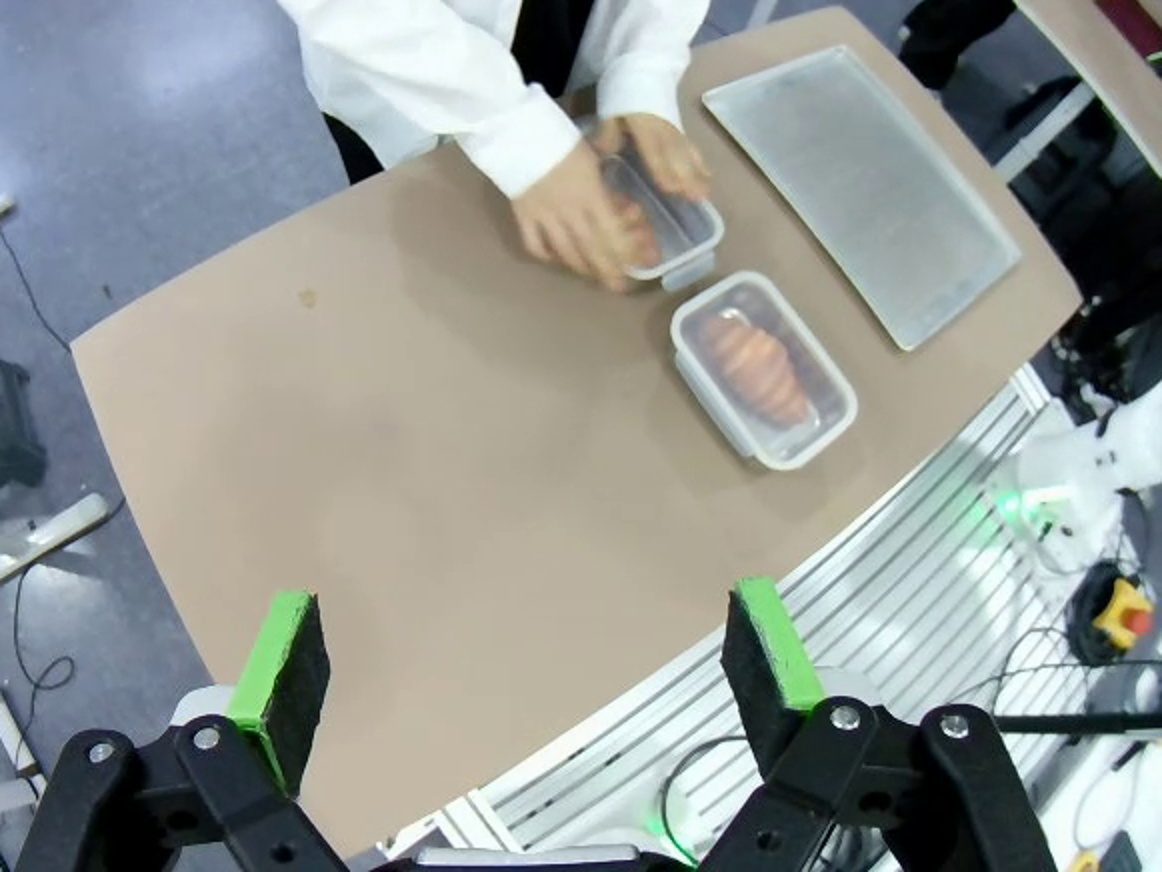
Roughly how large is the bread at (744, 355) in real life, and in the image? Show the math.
Real size ≈ 14.3 cm
Edges: (708, 319), (806, 417)
Size in pixels = √((806 − 708)² + (417 − 319)²) = 139 px
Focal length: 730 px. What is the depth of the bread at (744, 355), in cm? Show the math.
Depth = focal length × real size ÷ size in pixels = 730 × 14.3 ÷ 139 = 75.1 cm
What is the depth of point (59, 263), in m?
1.617
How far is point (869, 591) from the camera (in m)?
0.820
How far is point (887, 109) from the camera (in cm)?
89.8
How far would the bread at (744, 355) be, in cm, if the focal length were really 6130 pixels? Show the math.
Depth = focal length × real size ÷ size in pixels = 6130 × 14.3 ÷ 139 = 630.6 cm
